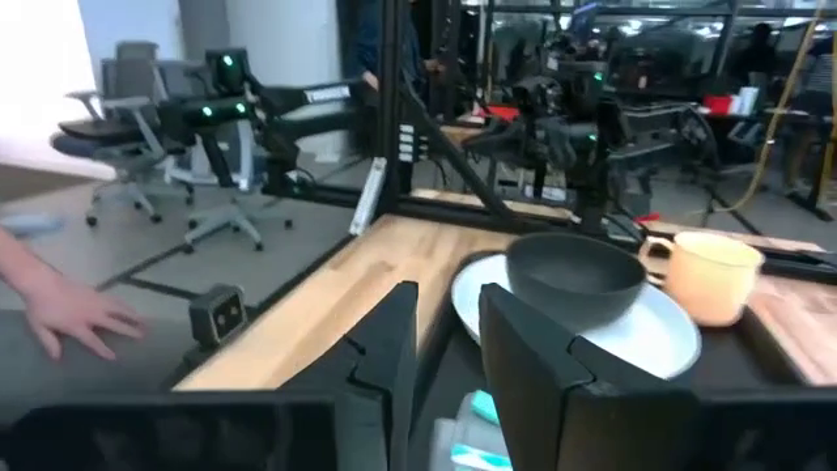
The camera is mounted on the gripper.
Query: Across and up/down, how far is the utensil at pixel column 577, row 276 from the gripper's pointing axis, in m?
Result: Right: 0.184 meters, down: 0.169 meters
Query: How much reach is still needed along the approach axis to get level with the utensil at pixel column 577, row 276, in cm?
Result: 36.2 centimeters
